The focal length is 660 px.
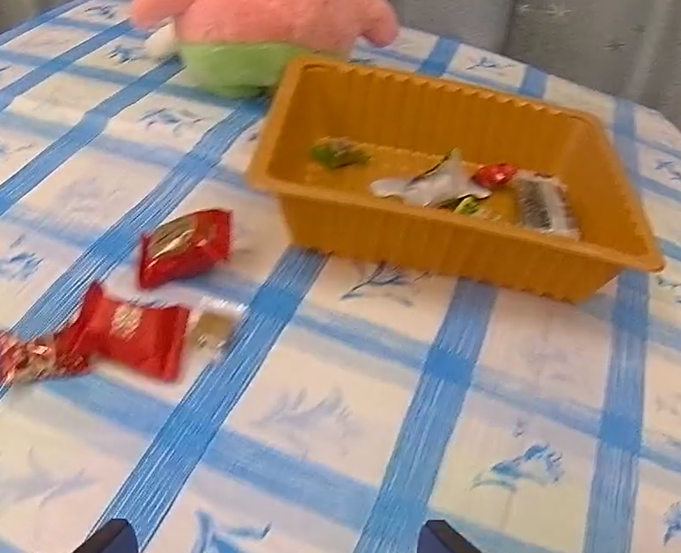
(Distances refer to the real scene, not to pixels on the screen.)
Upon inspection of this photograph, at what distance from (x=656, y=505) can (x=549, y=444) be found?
3.04 inches

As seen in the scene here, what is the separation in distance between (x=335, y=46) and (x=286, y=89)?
0.11 metres

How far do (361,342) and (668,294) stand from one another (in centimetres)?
26.6

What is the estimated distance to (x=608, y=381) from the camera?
40.7cm

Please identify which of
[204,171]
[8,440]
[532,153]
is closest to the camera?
[8,440]

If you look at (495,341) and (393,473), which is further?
(495,341)

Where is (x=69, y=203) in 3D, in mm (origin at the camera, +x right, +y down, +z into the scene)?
(-203, -60, 467)

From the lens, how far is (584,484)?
0.34 metres

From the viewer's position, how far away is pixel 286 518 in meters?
0.30

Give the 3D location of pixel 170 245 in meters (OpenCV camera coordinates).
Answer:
(-0.106, -0.021, 0.402)

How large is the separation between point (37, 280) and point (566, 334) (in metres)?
0.36

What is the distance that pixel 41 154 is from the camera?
0.51 m

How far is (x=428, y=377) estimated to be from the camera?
0.39 meters

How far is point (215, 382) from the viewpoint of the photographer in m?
0.36

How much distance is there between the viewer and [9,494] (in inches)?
11.33

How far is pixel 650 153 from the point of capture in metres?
0.67

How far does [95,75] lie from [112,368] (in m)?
0.39

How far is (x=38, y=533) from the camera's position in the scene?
0.904 feet

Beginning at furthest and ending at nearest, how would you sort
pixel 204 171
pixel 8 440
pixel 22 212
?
pixel 204 171 > pixel 22 212 > pixel 8 440

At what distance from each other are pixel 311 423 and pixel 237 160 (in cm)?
25.8

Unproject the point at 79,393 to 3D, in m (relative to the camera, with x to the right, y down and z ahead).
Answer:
(-0.145, 0.063, 0.342)

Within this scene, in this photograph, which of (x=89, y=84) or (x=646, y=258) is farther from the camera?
(x=89, y=84)

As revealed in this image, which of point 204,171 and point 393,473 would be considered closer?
point 393,473
